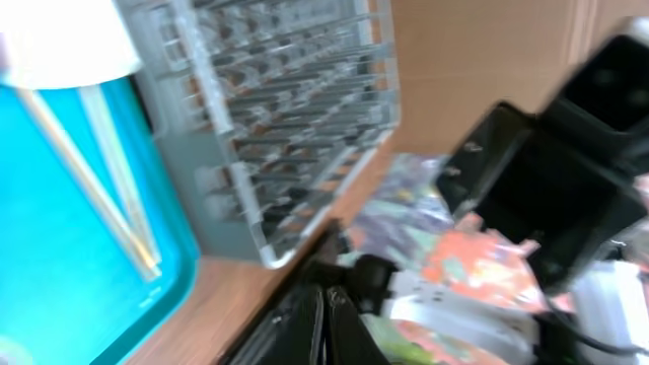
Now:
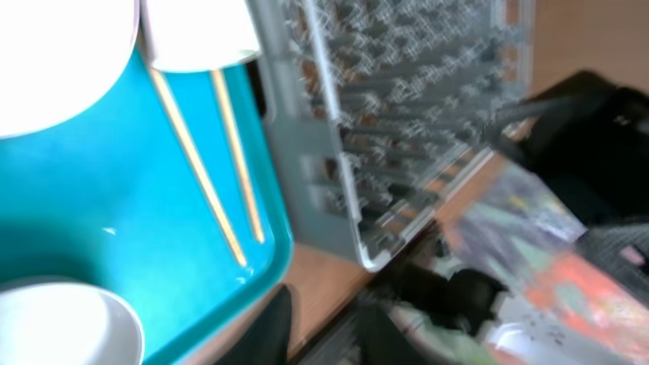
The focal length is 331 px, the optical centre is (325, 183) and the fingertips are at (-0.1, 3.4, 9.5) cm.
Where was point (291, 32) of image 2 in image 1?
[173, 53]
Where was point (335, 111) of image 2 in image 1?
[224, 123]
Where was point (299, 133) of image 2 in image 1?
[191, 146]
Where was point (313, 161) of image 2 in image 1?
[209, 173]
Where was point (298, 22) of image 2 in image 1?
[179, 43]
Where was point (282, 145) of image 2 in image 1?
[176, 160]
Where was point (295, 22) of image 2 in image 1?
[176, 43]
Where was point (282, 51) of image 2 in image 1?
[166, 70]
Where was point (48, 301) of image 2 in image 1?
out of view
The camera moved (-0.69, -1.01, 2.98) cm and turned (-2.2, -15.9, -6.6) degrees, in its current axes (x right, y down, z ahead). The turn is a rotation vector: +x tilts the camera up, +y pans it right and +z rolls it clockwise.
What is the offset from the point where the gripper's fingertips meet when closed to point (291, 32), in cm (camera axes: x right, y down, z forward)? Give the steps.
Match in image 1: (173, 53)
Lens distortion: small
With the camera's turn undone = (173, 53) rotated by (2.2, 15.9, 6.6) degrees = (287, 38)
Parallax in y = 38 − 32 = 6 px, too small to triangulate
Depth ≈ 25.4 cm
Right of the camera = (x − centre x) × depth ÷ focal length = (291 − 325) × 25.4 ÷ 331 = -2.6 cm
Down from the camera = (y − centre y) × depth ÷ focal length = (32 − 183) × 25.4 ÷ 331 = -11.6 cm
From the fingertips = (right, down, depth) − fingertips = (-2.6, -11.6, 25.4) − (-0.1, 3.4, 9.5) = (-2.5, -15.0, 15.9) cm
Would closing now pinch that exact spot? no
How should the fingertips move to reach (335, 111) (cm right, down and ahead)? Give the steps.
Match in image 1: (224, 123)
Lens distortion: small
With the camera's turn undone = (224, 123) rotated by (2.2, 15.9, 6.6) degrees = (326, 107)
Parallax in x = 326 − 335 = -9 px, too small to triangulate
Depth ≈ 25.9 cm
Right of the camera = (x − centre x) × depth ÷ focal length = (335 − 325) × 25.9 ÷ 331 = 0.8 cm
Down from the camera = (y − centre y) × depth ÷ focal length = (111 − 183) × 25.9 ÷ 331 = -5.6 cm
From the fingertips = (right, down, depth) − fingertips = (0.8, -5.6, 25.9) − (-0.1, 3.4, 9.5) = (0.9, -9.0, 16.4) cm
Would closing now pinch that exact spot? no
